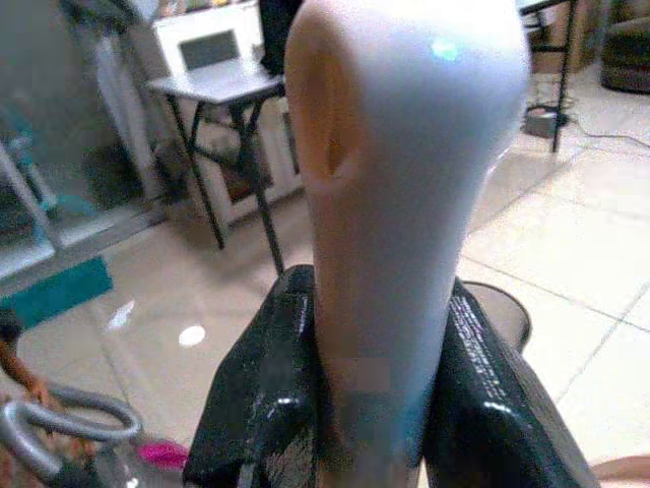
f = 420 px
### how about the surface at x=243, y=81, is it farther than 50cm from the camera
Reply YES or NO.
YES

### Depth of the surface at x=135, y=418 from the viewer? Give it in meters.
0.944

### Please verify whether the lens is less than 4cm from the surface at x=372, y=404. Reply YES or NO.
NO

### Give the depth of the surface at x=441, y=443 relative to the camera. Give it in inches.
2.5

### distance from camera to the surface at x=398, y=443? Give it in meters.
0.067

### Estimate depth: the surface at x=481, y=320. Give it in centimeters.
6.7

